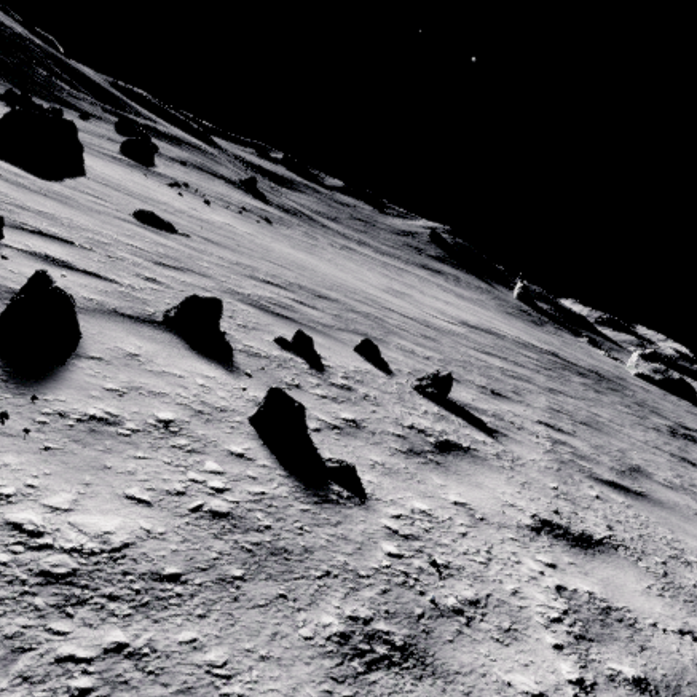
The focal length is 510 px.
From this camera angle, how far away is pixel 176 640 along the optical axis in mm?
1160

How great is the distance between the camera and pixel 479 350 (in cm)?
1363

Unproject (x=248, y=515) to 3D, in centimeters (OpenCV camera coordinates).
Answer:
(-33, 57, 176)

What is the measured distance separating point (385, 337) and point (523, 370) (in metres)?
6.73

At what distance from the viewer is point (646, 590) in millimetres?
2469

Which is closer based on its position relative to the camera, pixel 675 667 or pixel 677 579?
pixel 675 667

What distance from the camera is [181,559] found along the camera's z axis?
56.2 inches

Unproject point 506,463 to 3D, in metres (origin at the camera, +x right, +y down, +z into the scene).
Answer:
(1.25, 0.91, 3.86)

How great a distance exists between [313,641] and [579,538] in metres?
2.18

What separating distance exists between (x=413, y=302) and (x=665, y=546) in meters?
17.0

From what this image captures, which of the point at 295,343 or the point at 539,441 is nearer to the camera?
the point at 295,343

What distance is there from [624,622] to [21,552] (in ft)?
7.22

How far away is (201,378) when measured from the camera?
293 centimetres

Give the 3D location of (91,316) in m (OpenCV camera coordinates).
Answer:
(-1.50, -0.18, 3.23)

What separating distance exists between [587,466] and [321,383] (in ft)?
10.3

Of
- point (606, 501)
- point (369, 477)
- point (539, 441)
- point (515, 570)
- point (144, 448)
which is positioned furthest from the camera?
point (539, 441)

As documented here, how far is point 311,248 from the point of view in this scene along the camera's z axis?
2404 cm

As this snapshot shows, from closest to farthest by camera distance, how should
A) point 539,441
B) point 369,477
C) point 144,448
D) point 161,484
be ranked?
point 161,484 → point 144,448 → point 369,477 → point 539,441

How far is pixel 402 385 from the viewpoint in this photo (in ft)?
16.8

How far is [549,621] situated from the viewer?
1.81 metres

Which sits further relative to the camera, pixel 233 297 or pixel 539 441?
pixel 233 297

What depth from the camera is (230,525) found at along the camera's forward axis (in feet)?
5.46

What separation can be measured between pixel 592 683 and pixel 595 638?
0.32m
